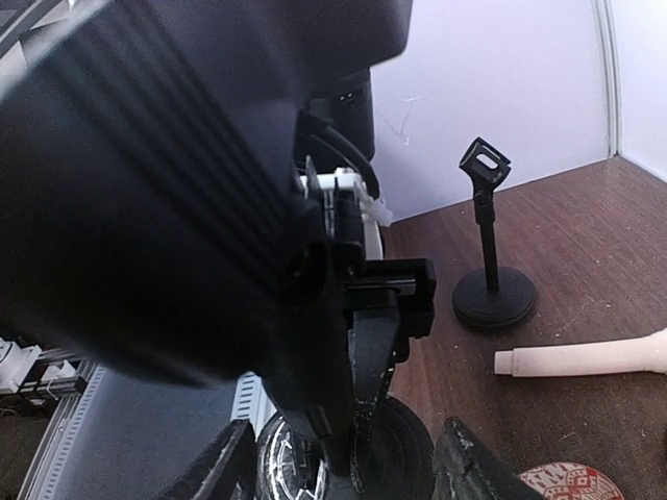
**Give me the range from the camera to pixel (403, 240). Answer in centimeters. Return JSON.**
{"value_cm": 62.3}

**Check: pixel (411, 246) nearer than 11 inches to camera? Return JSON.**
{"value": false}

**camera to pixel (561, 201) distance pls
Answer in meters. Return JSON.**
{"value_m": 0.555}

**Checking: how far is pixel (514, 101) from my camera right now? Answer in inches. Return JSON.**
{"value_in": 24.3}

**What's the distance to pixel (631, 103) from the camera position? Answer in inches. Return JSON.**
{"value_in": 21.3}

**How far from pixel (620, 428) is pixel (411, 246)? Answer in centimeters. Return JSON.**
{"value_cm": 43.4}

